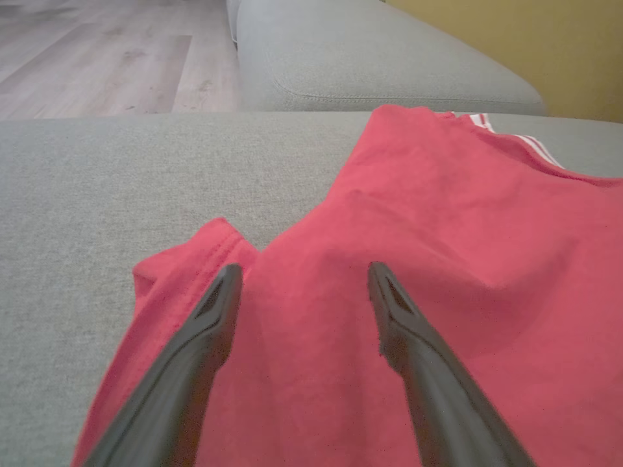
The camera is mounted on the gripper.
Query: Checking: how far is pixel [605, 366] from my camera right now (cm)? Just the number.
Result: 14.0
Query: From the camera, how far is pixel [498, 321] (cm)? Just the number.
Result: 15.5
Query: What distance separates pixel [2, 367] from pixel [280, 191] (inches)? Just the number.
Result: 6.8
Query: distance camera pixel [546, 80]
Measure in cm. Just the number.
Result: 65.9
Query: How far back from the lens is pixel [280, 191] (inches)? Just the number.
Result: 8.8
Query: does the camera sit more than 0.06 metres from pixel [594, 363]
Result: yes
